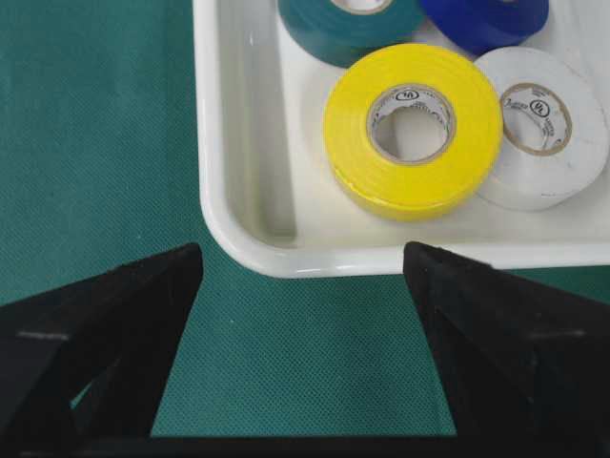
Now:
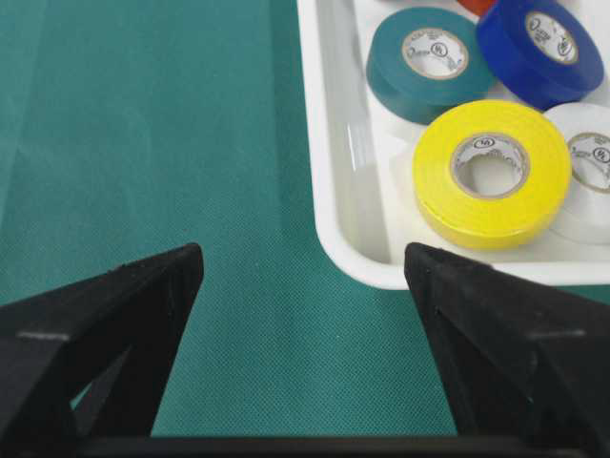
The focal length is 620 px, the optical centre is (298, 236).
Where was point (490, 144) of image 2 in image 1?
[414, 97]
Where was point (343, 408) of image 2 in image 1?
[235, 406]
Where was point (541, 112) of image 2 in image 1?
[474, 59]
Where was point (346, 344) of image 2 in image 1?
[241, 332]
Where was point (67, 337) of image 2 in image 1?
on the gripper
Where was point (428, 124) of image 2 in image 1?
[345, 69]
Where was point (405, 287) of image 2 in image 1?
[304, 275]
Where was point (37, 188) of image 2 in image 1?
out of view
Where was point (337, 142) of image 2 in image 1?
[236, 91]
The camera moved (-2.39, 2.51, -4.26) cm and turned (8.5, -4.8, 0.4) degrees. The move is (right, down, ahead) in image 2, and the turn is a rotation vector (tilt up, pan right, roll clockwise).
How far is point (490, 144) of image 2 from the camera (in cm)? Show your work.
Match in image 1: (414, 97)
Lens distortion: small
Without the rotation = (414, 97) rotated by (-8.5, 4.8, -0.4) degrees = (465, 189)
Disparity in y = 189 - 144 = 45 px
Pixels from centre = 189 - 236 = -47 px
Depth = (focal length * move down - pixels from centre * move ahead) / disparity = (620 * 2.51 - (-47) * (-4.26)) / 45 = (1556.2 - 200.22) / 45 = 1355.98 / 45 = 30.1 cm
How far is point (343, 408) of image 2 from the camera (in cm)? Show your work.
Match in image 1: (235, 406)
Lens distortion: small
Without the rotation = (235, 406) rotated by (-8.5, 4.8, -0.4) degrees = (287, 509)
Disparity in y = 509 - 408 = 101 px
Pixels from centre = 509 - 236 = 273 px
Depth = (focal length * move down - pixels from centre * move ahead) / disparity = (620 * 2.51 - 273 * (-4.26)) / 101 = (1556.2 - (-1162.98)) / 101 = 2719.18 / 101 = 26.9 cm
